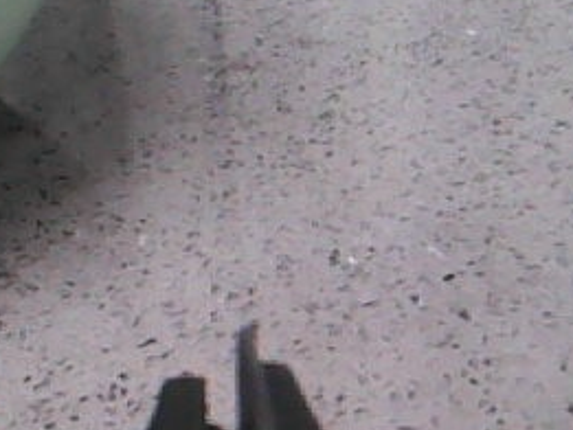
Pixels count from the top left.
Comparing the surface at (571,31) and the surface at (517,152), the smaller distance from the camera belongs to the surface at (517,152).
Comparing the surface at (55,102) and the surface at (60,207), the smaller distance from the camera belongs to the surface at (60,207).
Comparing the surface at (334,387) and the surface at (560,112), the smaller distance from the camera belongs to the surface at (334,387).
Along the camera's viewing axis, the surface at (486,154) is 25.8 centimeters out.
The distance separating the surface at (486,154) and the surface at (334,387) is roughly 8.4 centimeters.
